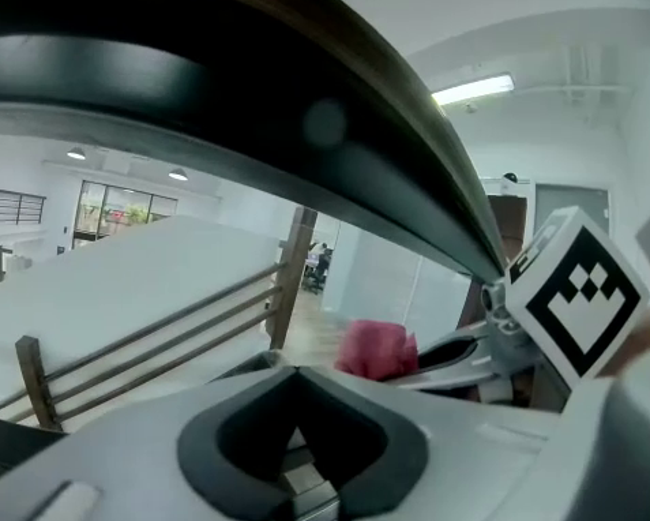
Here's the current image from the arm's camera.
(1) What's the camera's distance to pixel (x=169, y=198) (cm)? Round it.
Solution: 500cm
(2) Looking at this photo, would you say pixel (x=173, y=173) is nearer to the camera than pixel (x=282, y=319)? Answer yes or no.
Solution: No
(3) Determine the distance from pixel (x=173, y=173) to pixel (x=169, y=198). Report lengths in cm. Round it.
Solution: 143cm
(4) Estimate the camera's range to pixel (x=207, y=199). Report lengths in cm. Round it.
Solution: 550cm
